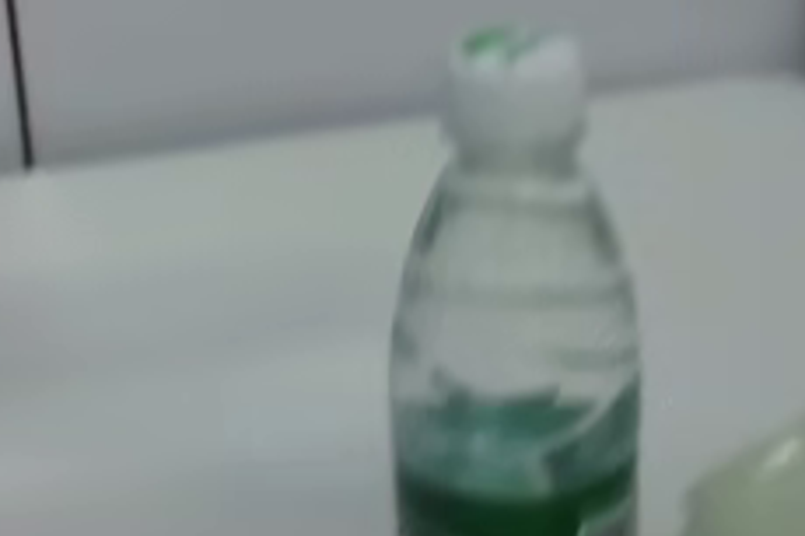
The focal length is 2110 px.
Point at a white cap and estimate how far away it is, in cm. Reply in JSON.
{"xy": [512, 78], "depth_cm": 45.6}
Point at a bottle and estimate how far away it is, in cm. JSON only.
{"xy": [512, 327], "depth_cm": 47.4}
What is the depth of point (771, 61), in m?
0.989
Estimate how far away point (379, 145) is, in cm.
91.2
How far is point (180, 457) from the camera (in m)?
0.667
